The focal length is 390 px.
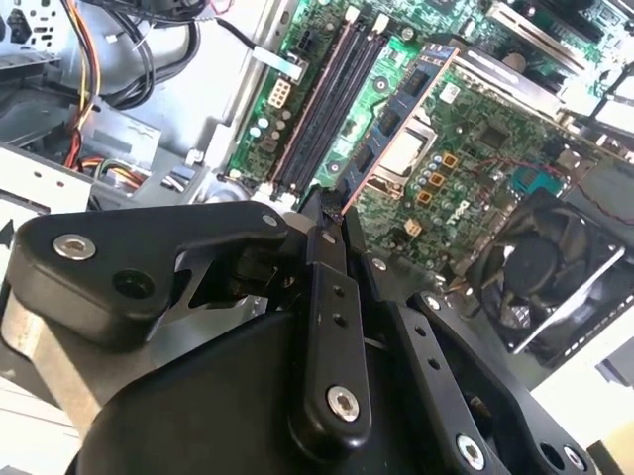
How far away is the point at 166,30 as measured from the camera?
0.966ft

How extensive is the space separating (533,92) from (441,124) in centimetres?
8.5

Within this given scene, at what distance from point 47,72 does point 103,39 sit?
48 millimetres

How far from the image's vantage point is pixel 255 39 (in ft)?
0.977

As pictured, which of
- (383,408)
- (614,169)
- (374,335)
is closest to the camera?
(383,408)

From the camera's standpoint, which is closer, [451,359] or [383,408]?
[383,408]

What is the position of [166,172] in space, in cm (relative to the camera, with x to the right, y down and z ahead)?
(-11.5, -5.0, 30.2)

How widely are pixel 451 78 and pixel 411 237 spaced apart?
14.1 centimetres

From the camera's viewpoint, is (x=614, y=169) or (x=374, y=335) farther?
(x=614, y=169)

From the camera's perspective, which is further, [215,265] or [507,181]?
[507,181]

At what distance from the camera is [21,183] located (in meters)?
0.183

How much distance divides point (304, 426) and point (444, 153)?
0.307 m

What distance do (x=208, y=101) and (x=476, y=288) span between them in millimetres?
266

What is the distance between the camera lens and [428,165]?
32.9cm

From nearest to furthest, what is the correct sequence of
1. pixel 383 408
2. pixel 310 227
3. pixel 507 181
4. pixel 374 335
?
1. pixel 383 408
2. pixel 374 335
3. pixel 310 227
4. pixel 507 181

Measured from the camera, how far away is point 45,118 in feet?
0.875

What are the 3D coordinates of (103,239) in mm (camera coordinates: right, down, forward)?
(-40, 1, 74)

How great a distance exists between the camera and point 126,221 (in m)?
0.081

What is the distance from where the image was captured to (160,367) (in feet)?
0.212

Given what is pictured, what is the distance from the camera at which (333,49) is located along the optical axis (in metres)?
0.281

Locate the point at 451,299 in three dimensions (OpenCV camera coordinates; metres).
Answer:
(0.125, 0.058, 0.360)

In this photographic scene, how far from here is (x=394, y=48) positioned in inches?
11.39

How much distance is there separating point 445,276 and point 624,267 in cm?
16.8
